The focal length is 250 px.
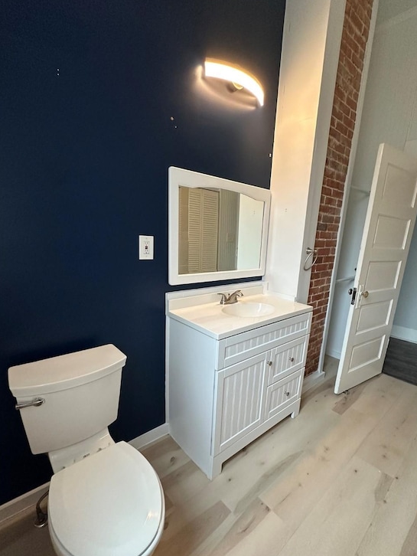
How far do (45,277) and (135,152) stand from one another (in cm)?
74

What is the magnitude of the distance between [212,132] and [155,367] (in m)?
1.47

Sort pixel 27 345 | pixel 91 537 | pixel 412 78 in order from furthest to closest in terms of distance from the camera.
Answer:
pixel 412 78 → pixel 27 345 → pixel 91 537

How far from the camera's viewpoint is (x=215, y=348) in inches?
47.8

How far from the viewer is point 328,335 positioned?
2809 mm

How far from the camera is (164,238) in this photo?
1466 millimetres

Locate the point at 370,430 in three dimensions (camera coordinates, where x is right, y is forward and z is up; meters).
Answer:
(1.17, 1.76, -1.10)

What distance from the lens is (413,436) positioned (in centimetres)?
171

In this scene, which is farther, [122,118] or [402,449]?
[402,449]

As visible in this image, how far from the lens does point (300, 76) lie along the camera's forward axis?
178cm

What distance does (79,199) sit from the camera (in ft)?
3.83

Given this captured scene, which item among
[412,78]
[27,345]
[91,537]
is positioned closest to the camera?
[91,537]

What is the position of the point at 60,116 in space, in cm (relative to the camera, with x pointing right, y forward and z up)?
(-61, 109, 66)

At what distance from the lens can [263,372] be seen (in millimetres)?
1471

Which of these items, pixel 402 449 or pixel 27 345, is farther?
pixel 402 449

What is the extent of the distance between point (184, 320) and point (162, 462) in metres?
0.88

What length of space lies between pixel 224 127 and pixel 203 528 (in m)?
2.16

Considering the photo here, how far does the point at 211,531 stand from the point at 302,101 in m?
2.50

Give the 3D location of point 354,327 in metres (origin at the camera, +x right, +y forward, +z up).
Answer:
(1.21, 2.09, -0.42)

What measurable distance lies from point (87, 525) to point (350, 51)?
9.77ft

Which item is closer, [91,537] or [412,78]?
[91,537]

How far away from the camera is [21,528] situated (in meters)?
1.08

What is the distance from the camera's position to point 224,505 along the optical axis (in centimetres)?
121
